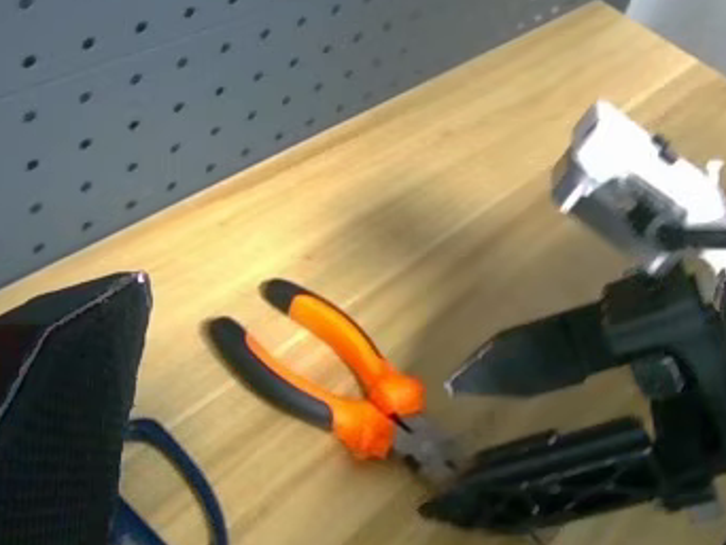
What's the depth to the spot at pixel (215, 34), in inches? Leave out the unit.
14.4

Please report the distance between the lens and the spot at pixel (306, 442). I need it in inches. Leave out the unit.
13.7

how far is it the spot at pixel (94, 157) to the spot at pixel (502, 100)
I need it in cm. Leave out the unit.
28.1

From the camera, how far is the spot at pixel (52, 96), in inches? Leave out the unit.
12.6

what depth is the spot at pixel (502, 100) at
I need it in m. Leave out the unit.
0.538

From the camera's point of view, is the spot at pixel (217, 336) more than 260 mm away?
Yes

